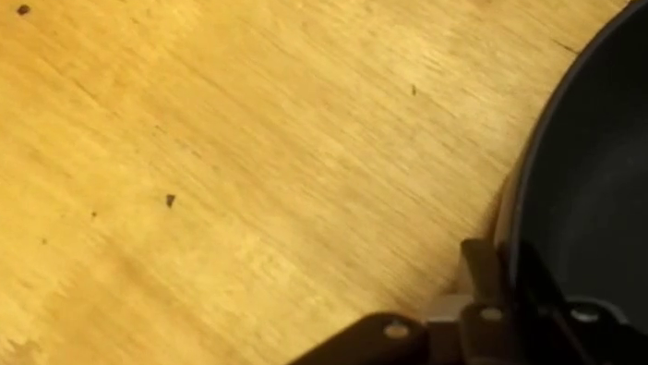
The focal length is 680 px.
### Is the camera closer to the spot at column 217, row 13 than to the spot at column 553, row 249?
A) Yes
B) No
B)

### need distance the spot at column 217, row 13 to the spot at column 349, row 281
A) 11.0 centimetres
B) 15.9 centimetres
A)

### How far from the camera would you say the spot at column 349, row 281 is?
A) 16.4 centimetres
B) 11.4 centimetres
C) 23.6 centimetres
C)

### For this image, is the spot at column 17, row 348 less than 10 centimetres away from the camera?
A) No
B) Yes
A)

